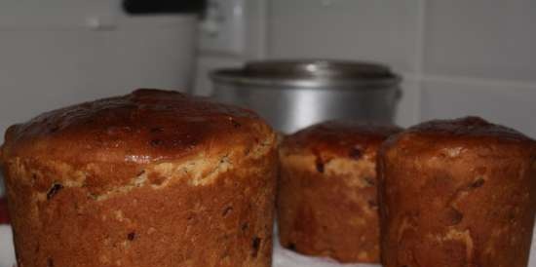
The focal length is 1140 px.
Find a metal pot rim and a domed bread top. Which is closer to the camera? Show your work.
Metal pot rim: pixel (309, 75), depth ≈ 108.3 cm
Domed bread top: pixel (339, 138), depth ≈ 93.9 cm
Compare the depths: 93.9 < 108.3
Closer to the camera: domed bread top
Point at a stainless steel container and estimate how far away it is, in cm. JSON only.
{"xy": [310, 92], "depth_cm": 105.9}
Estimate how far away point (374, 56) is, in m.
1.204
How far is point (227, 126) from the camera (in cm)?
83.0
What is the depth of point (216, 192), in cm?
82.4
